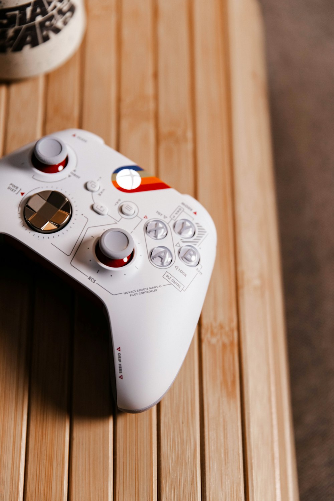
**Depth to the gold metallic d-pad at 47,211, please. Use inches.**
13.5 inches.

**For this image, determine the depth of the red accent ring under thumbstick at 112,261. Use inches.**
13.2 inches.

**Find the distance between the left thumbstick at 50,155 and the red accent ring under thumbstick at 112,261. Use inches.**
2.6 inches.

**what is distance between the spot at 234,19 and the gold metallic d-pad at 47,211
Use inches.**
8.2 inches.

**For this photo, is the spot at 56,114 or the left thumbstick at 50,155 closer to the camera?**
The left thumbstick at 50,155.

